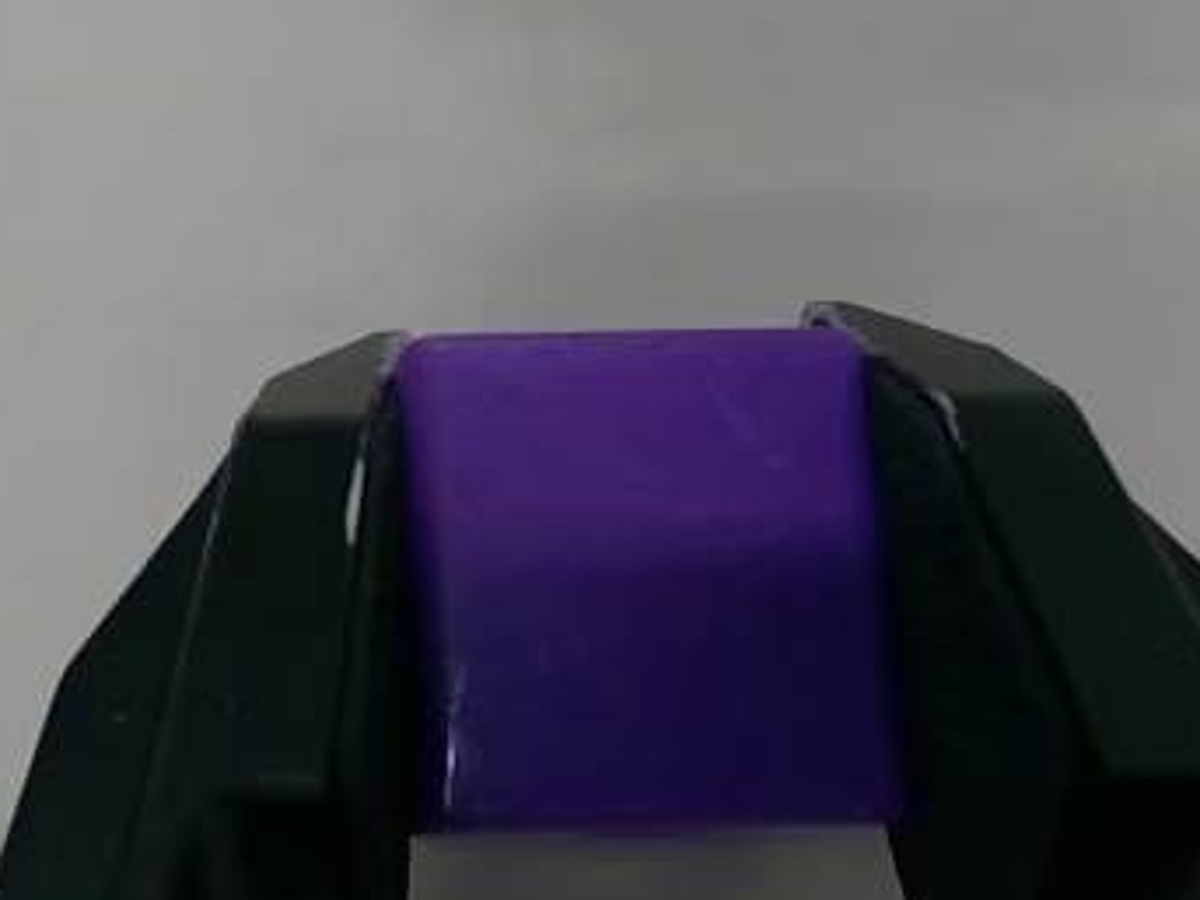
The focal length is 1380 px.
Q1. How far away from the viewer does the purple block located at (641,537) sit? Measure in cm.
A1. 7.7 cm

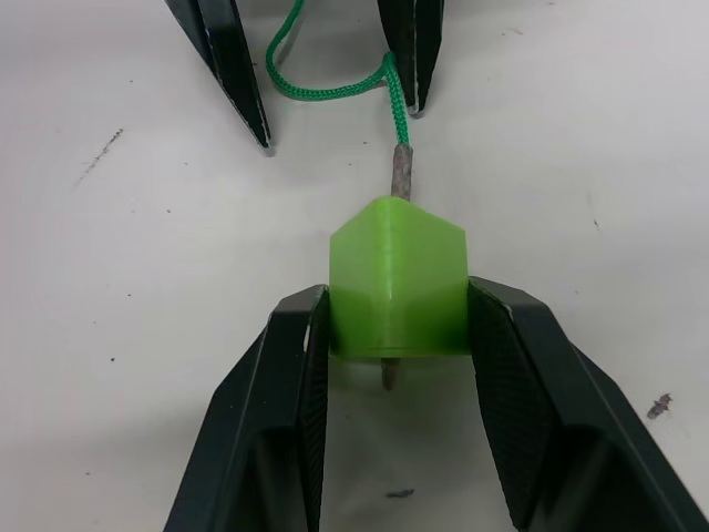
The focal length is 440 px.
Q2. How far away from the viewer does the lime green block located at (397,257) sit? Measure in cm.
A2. 8.2 cm

